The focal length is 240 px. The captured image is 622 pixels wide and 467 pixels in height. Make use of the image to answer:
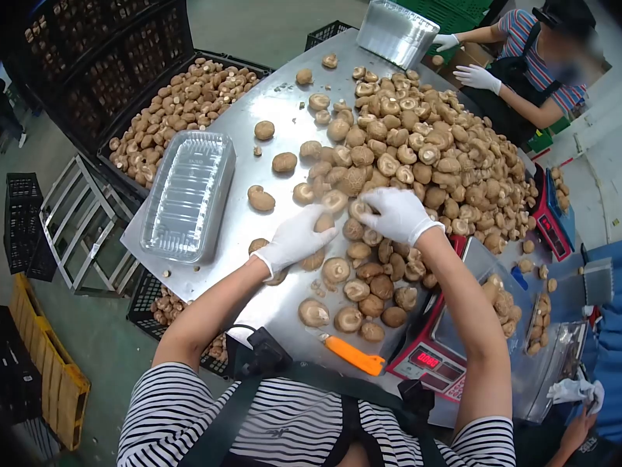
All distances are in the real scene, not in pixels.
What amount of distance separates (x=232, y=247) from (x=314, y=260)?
0.16 metres

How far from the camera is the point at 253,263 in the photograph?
13.73 inches

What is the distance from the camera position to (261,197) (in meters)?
0.42

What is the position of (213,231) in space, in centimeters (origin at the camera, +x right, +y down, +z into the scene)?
(-16.8, -0.3, 38.8)

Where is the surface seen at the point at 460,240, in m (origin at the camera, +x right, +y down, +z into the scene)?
(0.312, 0.014, 0.430)

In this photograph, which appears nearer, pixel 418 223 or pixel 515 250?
pixel 418 223

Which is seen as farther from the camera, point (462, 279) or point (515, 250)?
point (515, 250)

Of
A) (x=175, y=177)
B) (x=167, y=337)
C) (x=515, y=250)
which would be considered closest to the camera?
(x=167, y=337)

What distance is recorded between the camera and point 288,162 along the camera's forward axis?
1.490ft

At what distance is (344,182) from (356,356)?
32.4 cm

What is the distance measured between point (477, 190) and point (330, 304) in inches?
16.23

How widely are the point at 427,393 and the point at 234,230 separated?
430mm

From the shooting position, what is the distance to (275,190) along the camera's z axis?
18.69 inches

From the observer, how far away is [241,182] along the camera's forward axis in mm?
463

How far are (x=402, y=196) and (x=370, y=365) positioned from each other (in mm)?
310

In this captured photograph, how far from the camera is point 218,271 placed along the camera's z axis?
0.42 metres

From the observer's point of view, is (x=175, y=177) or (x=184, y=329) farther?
(x=175, y=177)

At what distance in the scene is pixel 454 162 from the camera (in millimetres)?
400

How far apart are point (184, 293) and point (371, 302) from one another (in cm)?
34.9

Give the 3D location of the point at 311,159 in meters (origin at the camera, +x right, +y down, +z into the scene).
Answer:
(0.001, -0.158, 0.495)

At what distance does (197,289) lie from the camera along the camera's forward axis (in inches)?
15.78

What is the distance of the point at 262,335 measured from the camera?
322 mm

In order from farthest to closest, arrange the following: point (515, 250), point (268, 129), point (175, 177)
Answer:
point (515, 250) → point (268, 129) → point (175, 177)
